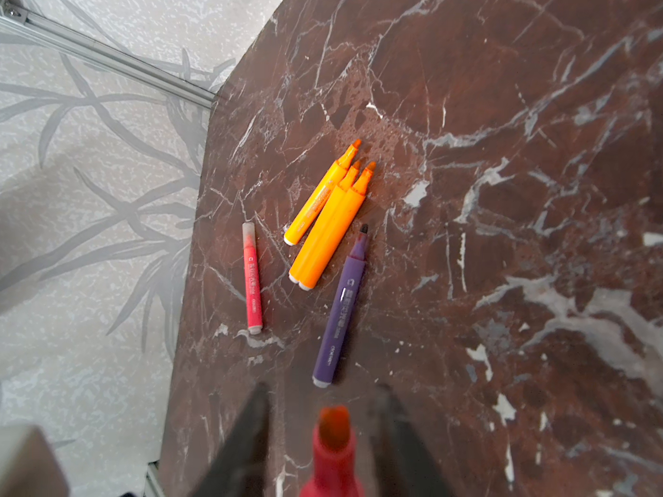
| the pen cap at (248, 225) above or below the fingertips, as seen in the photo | above |
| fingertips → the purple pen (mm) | 153 |
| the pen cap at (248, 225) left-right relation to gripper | left |
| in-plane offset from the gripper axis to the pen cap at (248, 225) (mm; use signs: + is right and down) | [-85, 113] |
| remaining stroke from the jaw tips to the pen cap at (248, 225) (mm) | 309 |
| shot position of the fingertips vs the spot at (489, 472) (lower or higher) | higher |
